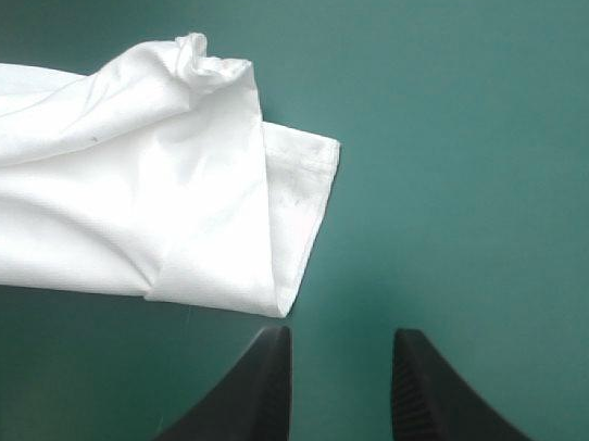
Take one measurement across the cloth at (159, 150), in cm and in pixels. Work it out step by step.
Physical span ≈ 14.8 cm
Edge pixels: (142, 295), (172, 41)
Span in pixels = √((172 − 142)² + (295 − 41)²) = 256 px
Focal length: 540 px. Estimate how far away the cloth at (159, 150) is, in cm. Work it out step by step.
Distance = focal length × physical span / span in pixels = 540 × 14.8 / 256 = 31.2 cm
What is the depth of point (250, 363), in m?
0.099
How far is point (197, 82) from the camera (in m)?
0.272
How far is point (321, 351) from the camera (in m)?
0.323
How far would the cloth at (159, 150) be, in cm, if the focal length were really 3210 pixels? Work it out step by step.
Distance = focal length × physical span / span in pixels = 3210 × 14.8 / 256 = 185.6 cm
